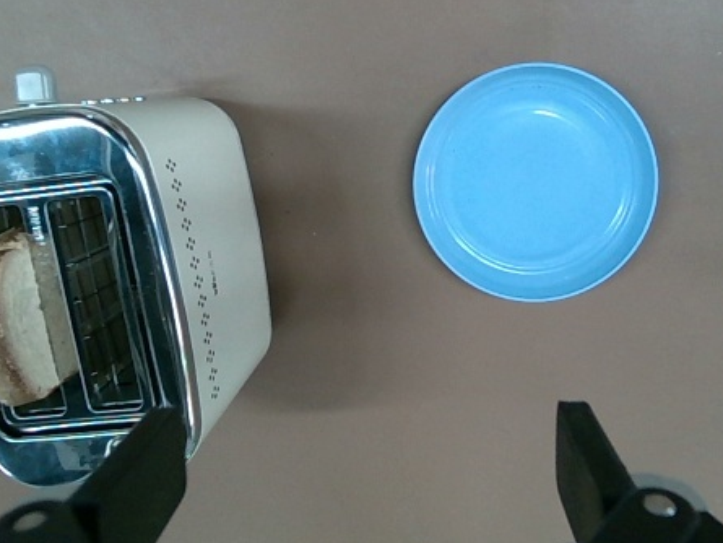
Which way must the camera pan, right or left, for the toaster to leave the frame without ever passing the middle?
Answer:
Right.
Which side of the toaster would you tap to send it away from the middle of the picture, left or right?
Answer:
Right.
